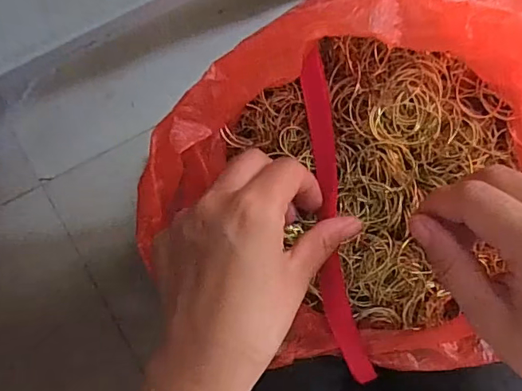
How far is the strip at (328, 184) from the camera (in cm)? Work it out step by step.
Opposite edges: (306, 54), (362, 384)
Real span ≈ 19.6 cm
Span in pixels = √((362 − 306)² + (384 − 54)²) = 335 px
Focal length ≈ 490 px
Distance = focal length × real span / span in pixels = 490 × 19.6 / 335 = 28.7 cm
